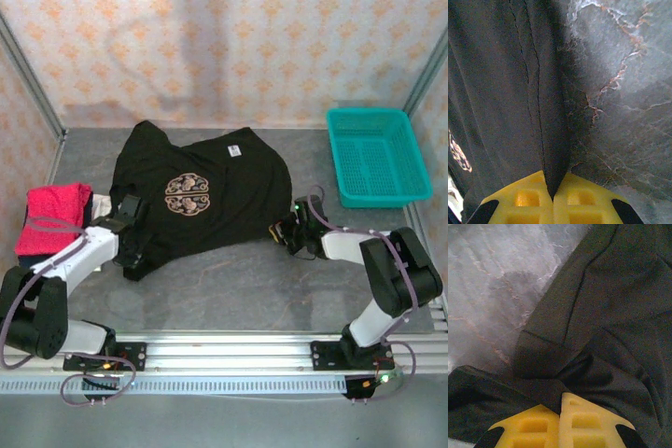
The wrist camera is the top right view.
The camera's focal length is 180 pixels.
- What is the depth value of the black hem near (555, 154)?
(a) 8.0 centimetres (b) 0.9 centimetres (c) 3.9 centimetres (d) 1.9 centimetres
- a
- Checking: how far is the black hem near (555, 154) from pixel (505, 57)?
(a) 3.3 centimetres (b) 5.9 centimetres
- b
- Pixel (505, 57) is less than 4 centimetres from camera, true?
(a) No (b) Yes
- a
